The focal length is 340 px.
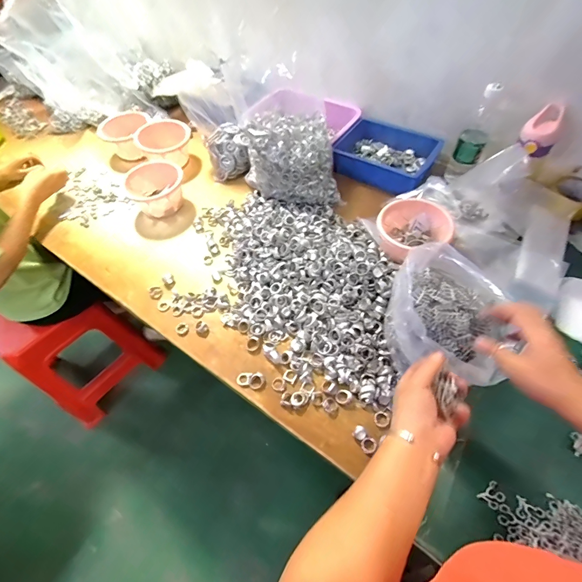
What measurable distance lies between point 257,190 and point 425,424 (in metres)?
0.691

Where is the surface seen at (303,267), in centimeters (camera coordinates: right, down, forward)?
(2.7, -4.9, 70.7)

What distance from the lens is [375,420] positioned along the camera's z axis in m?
0.553

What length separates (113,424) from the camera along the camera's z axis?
1.261 metres

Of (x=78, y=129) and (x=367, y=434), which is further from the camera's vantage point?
(x=78, y=129)

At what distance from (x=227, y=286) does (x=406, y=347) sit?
395mm

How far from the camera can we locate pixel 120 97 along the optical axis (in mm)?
1073

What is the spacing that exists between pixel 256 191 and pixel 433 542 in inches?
30.72

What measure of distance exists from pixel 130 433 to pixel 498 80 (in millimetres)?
1470

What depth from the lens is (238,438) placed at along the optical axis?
4.007ft

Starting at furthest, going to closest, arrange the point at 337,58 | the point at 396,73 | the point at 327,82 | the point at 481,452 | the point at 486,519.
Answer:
the point at 327,82
the point at 337,58
the point at 396,73
the point at 481,452
the point at 486,519

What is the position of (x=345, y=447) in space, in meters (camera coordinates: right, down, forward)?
(0.087, 0.249, 0.538)

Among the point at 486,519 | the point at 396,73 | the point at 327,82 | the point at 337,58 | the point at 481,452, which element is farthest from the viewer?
the point at 327,82

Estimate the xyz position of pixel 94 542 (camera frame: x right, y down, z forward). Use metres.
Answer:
(-0.630, 0.808, 1.082)

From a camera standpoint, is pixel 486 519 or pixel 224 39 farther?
pixel 224 39

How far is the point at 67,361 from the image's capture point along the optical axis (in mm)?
1412

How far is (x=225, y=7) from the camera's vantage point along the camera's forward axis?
3.290 ft

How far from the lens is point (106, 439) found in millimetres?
1246

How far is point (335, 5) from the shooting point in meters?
0.815

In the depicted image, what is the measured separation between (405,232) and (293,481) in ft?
2.980

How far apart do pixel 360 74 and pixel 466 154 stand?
39.5 cm

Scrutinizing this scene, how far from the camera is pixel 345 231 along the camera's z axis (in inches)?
29.76

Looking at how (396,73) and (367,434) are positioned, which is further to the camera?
(396,73)
